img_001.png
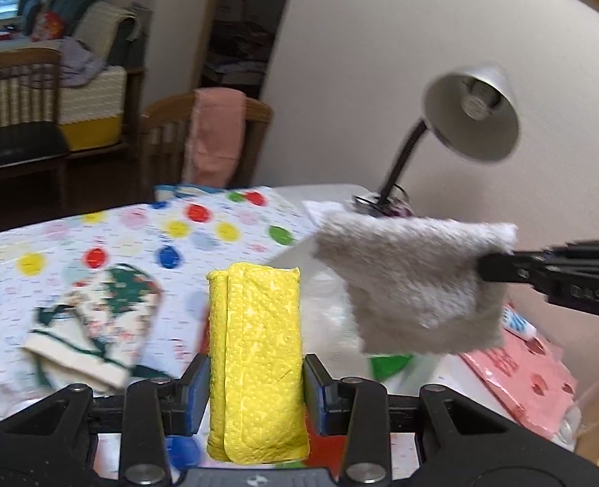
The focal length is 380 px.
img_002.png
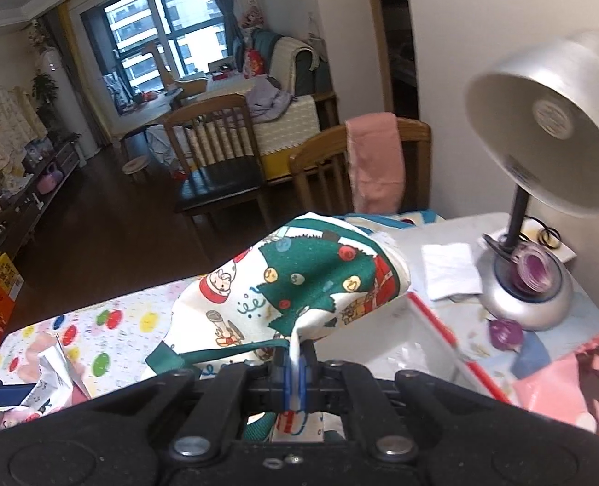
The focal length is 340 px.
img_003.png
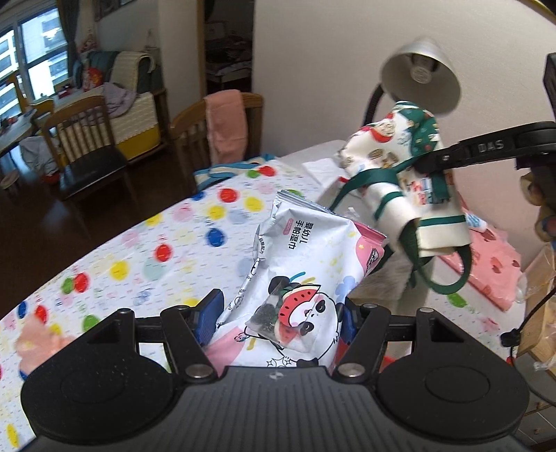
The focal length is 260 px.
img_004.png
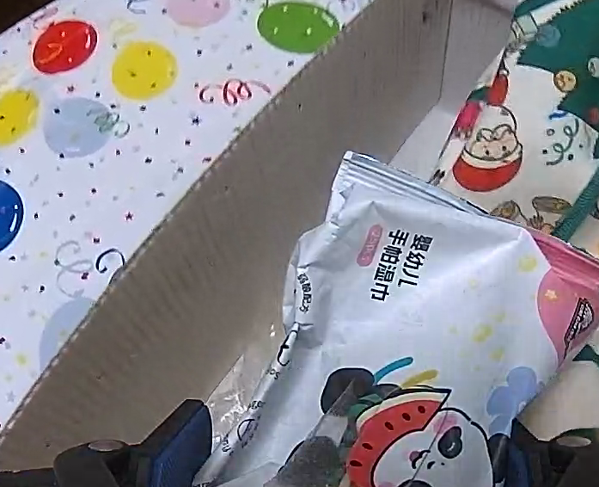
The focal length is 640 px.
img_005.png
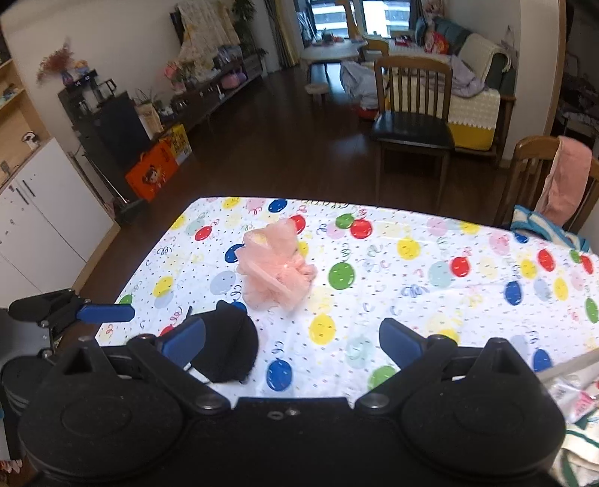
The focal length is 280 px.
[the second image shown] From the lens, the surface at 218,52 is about 411.6cm away.
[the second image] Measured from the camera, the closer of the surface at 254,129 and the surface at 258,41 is the surface at 254,129.
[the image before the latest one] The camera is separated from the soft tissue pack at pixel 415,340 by 13.6cm.
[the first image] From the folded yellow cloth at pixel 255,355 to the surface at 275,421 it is 2.6cm.
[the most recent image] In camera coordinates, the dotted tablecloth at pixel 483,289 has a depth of 36.4cm.
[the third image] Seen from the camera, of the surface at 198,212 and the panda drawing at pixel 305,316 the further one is the surface at 198,212.
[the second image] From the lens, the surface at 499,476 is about 4.0cm away.
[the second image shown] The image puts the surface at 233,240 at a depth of 187.2cm.
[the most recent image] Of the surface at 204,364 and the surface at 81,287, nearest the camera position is the surface at 204,364.
